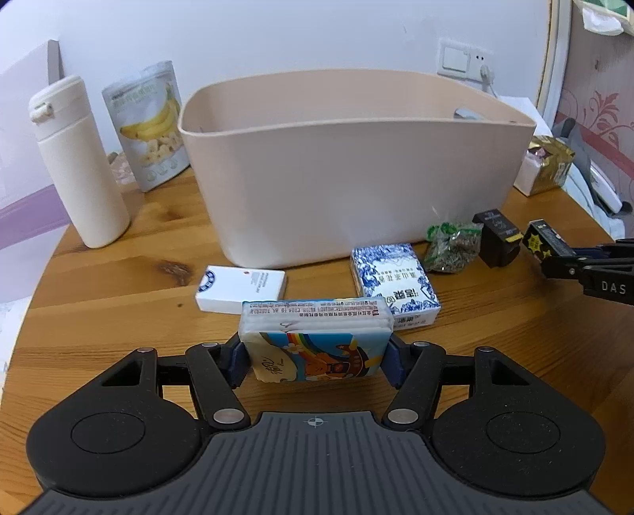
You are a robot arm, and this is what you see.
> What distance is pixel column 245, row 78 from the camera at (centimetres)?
27.2 cm.
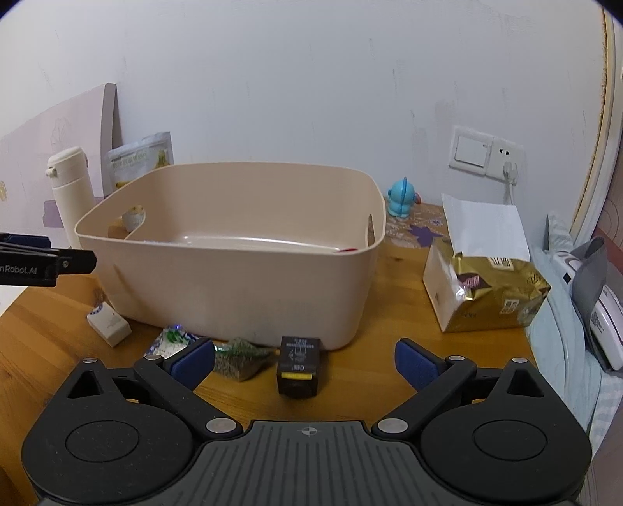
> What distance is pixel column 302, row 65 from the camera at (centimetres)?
45.3 cm.
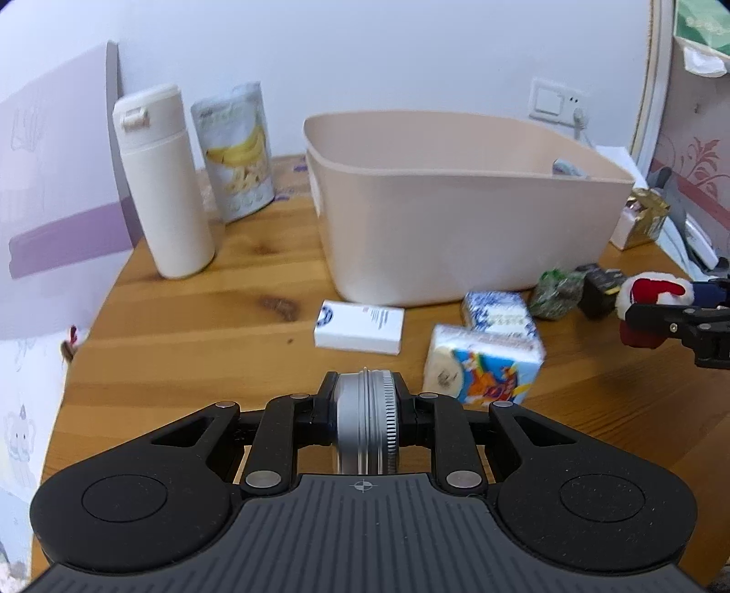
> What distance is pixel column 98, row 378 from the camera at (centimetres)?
20.7 cm.
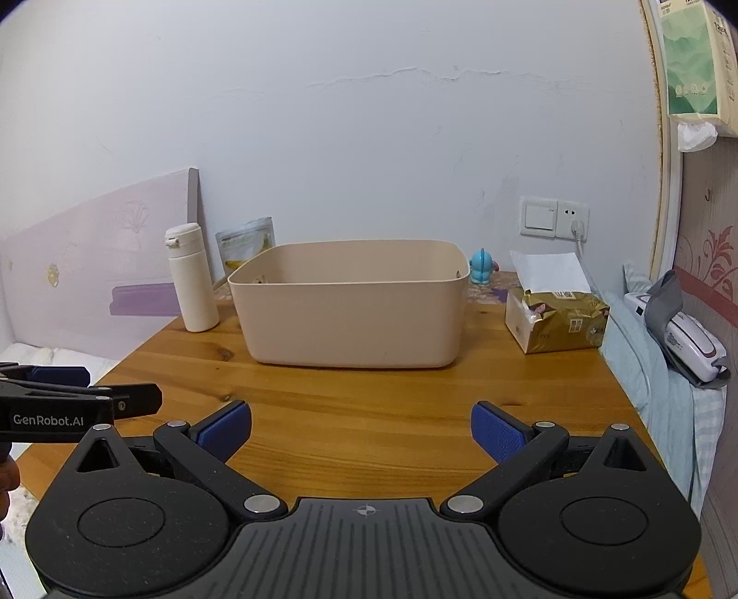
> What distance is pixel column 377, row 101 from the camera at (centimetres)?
63.3 cm.
